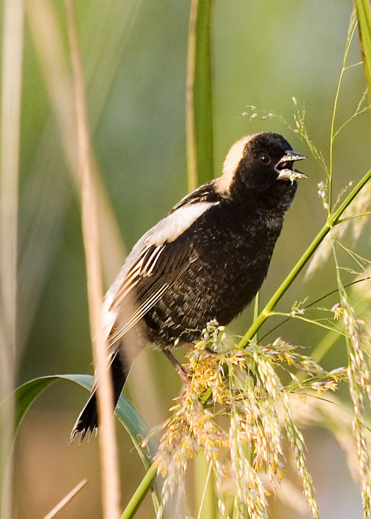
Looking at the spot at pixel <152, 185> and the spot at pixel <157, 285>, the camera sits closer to the spot at pixel <157, 285>.
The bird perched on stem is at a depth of 0.398m.
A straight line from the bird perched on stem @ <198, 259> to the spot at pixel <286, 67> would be 0.147m long.
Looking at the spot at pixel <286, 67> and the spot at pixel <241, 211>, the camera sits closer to the spot at pixel <241, 211>.
